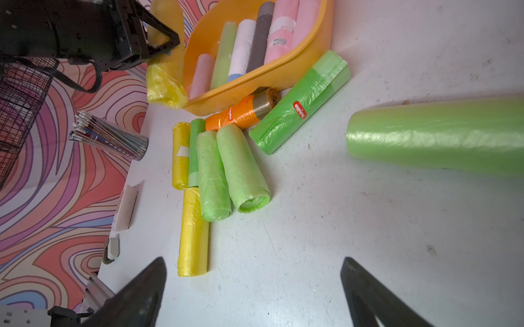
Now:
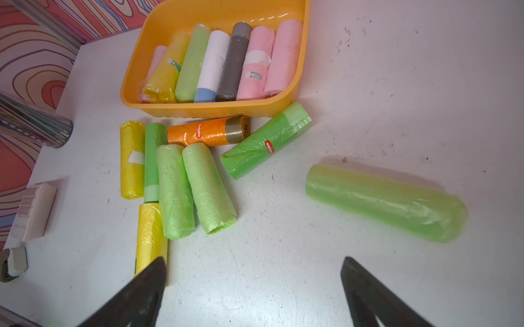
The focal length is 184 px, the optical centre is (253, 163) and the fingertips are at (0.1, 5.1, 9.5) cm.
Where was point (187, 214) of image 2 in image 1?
[222, 194]
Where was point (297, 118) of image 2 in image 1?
[328, 67]
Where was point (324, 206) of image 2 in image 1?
[380, 168]
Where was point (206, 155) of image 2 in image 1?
[237, 134]
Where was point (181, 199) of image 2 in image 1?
[215, 179]
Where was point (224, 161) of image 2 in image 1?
[251, 133]
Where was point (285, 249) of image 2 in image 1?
[330, 227]
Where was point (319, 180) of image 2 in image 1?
[364, 127]
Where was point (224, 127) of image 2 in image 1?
[252, 102]
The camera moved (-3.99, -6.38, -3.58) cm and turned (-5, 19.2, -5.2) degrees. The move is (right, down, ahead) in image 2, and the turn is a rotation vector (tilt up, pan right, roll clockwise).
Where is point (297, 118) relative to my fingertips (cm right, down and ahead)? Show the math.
Match in image 1: (328, 67)
Lens distortion: small
Corrected for the turn = (328, 67) rotated by (5, -19.2, 5.2) degrees = (273, 59)
Parallax in y = 59 − 118 = -59 px
Pixels from centre = 59 − 163 = -104 px
Depth = (focal length × move down − pixels from centre × move ahead) / parallax = (184 × (-6.38) − (-104) × (-3.58)) / (-59) = (-1173.92 − 372.32) / (-59) = -1546.24 / (-59) = 26.2 cm
Right of the camera ≈ 6.2 cm
Down from the camera ≈ -5.9 cm
Offset = (right, down, depth) − fingertips = (6.2, -5.9, 26.2) − (0.1, 5.1, 9.5) = (6.1, -11.0, 16.7) cm
If I closed now, would that point be between the fingertips? no
